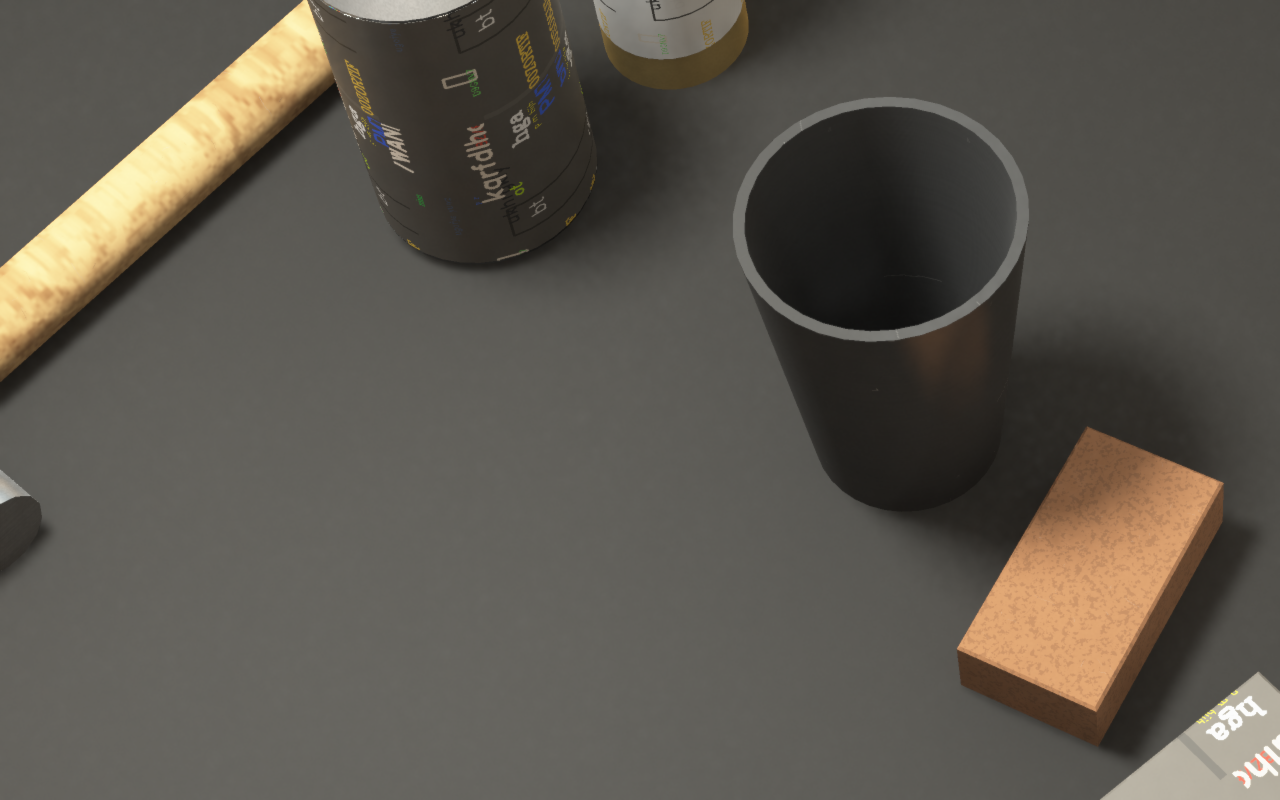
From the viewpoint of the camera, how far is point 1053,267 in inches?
36.38

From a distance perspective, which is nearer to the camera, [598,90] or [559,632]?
[559,632]

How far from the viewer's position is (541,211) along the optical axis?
93.5cm

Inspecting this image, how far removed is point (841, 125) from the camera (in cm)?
83.7

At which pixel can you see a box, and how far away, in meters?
(1091,585), 0.845 meters

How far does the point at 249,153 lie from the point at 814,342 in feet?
0.78

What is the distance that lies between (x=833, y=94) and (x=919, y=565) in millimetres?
161

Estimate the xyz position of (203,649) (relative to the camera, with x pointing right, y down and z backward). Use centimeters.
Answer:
(-12.0, 6.9, -89.7)

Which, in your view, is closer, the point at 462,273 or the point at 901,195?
the point at 901,195

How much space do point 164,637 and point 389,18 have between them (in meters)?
0.18

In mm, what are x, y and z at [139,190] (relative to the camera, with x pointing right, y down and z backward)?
(-146, -61, -952)

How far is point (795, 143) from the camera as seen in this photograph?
83.4cm

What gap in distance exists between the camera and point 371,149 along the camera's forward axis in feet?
3.01

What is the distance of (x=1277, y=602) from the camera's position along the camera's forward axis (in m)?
0.86

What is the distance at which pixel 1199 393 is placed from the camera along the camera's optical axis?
0.90m

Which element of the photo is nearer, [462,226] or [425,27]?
[425,27]

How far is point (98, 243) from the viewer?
3.106 ft

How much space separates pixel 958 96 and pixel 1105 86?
0.04 m
